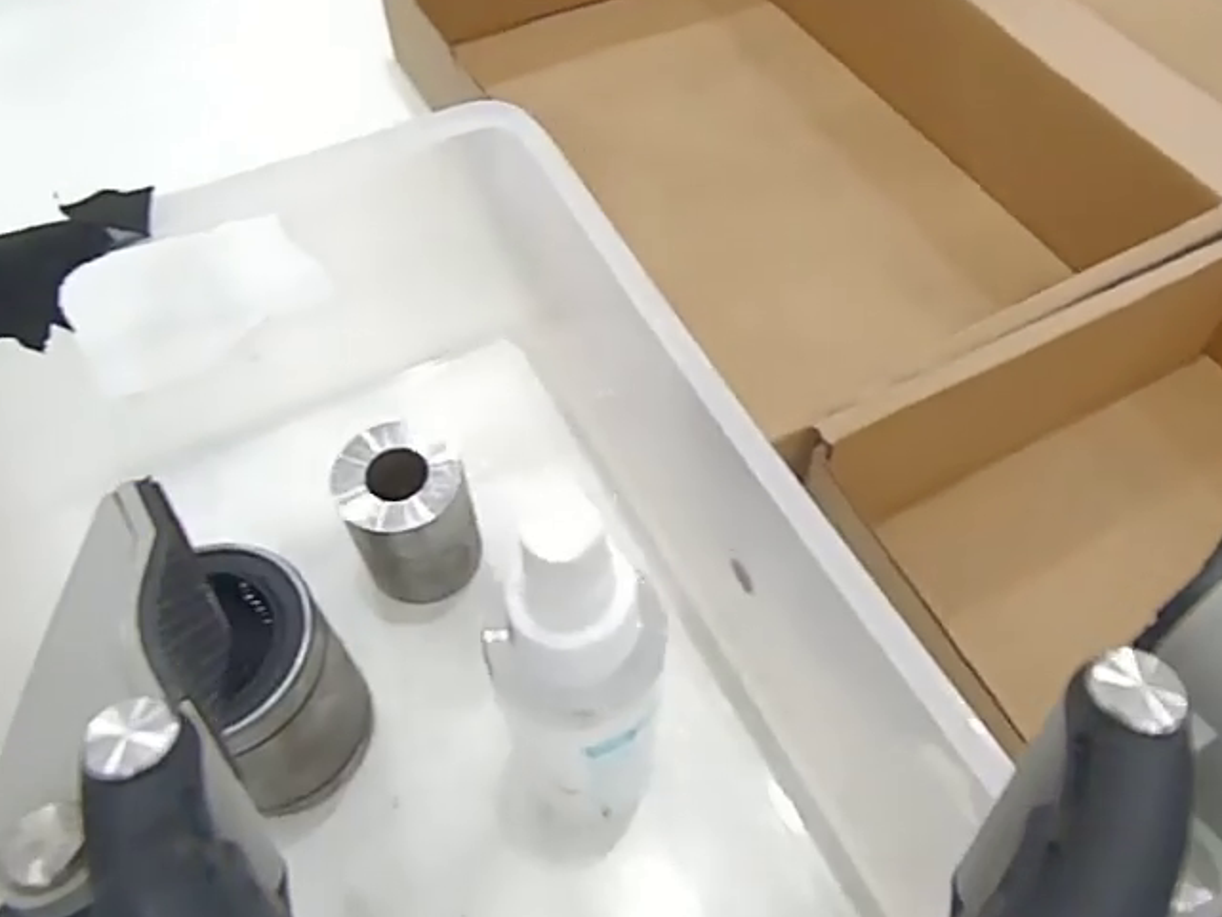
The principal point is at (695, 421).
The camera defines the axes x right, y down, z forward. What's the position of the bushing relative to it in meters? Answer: (-0.075, 0.026, 0.256)
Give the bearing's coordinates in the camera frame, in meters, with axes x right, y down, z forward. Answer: (-0.089, 0.067, 0.217)
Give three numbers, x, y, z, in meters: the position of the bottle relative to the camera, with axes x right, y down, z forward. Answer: (-0.019, 0.049, 0.177)
